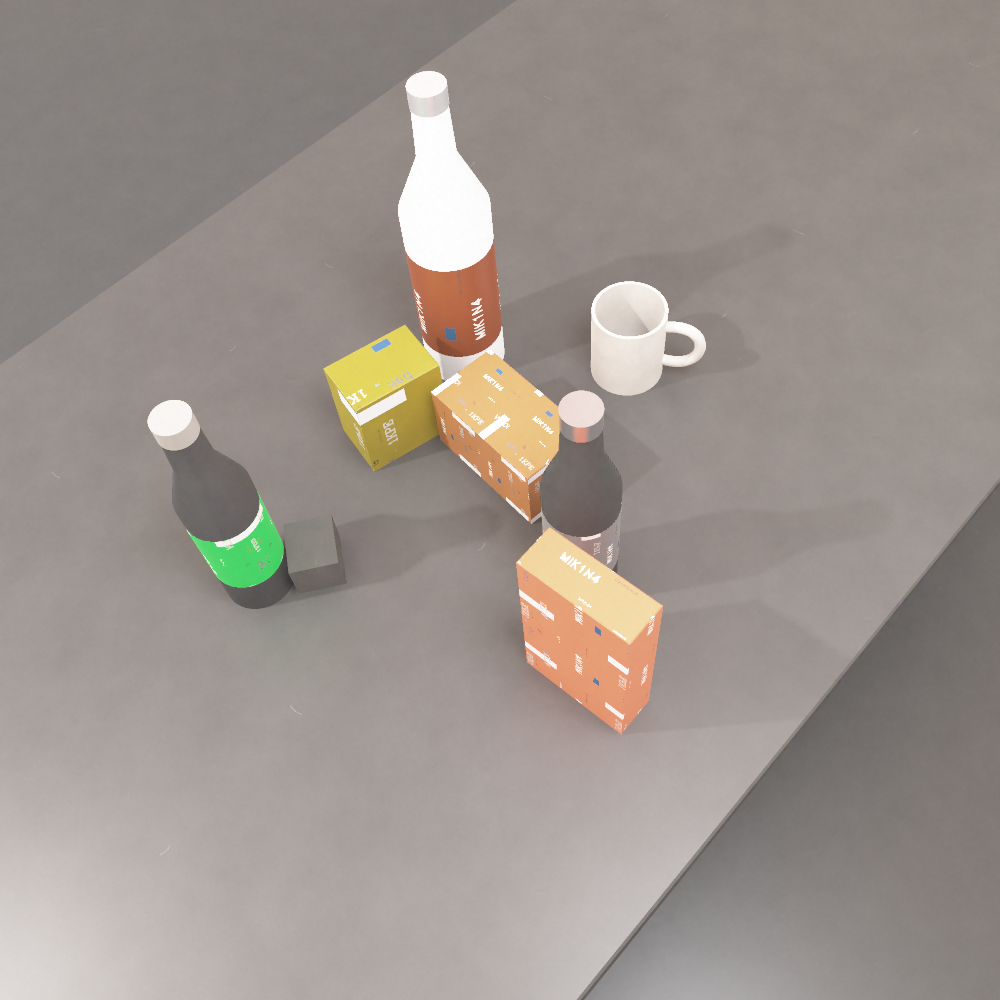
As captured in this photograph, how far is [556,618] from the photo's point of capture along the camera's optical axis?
0.713 m

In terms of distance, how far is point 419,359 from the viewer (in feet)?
2.909

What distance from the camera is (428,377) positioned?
886 millimetres

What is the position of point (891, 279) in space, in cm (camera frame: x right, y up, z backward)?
(38.4, 21.6, -102.0)

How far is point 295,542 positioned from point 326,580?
0.135 feet

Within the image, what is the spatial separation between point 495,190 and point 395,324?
210mm

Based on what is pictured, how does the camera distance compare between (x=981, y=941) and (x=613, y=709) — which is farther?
(x=981, y=941)

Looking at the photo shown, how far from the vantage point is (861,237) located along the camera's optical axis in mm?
1052

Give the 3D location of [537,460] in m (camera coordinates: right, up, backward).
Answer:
(0.031, 0.032, -0.848)

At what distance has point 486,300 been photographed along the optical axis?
907 millimetres

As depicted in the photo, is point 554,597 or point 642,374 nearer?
point 554,597

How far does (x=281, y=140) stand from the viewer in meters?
2.161

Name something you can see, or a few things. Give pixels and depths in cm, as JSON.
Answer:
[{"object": "bottle", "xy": [583, 482], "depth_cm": 71.8}]

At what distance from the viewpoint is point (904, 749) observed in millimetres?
1410

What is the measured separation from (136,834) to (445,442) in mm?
412

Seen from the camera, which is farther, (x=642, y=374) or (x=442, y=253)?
(x=642, y=374)

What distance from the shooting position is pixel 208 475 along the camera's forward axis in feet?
2.409

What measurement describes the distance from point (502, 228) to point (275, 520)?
40.3 centimetres
